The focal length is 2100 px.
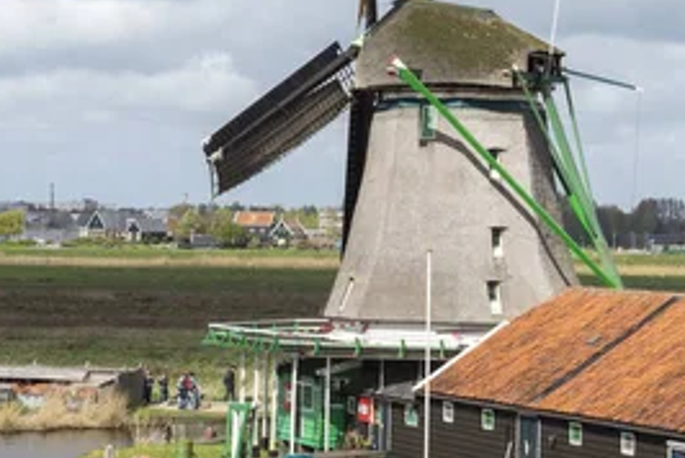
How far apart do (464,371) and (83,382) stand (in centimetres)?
2522

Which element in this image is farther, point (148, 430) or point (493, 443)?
point (148, 430)

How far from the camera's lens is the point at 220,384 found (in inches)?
3153

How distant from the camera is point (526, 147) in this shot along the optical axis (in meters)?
58.3

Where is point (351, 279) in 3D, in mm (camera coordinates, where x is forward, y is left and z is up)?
(59401, -257, -1416)

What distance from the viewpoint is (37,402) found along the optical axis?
70847 millimetres

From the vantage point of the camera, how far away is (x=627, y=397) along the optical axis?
145ft

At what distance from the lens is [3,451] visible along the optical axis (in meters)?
63.1

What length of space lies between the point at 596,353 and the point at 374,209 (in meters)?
12.3

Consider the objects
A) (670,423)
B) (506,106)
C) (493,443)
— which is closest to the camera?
(670,423)

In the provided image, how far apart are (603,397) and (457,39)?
16.1 meters

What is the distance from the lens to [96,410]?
231 ft

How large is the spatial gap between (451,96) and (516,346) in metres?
9.11

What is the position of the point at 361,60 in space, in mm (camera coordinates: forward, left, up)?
(59649, -550, 4776)

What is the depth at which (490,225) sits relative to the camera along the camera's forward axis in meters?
57.8

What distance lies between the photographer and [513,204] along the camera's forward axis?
5801cm

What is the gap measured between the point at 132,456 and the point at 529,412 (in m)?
15.1

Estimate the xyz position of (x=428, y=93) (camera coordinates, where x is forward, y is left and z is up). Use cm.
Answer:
(5732, -235, 369)

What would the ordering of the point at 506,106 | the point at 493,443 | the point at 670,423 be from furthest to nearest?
the point at 506,106 → the point at 493,443 → the point at 670,423

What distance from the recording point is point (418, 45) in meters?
58.2

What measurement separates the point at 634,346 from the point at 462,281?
10.8 meters

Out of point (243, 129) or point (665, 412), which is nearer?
point (665, 412)
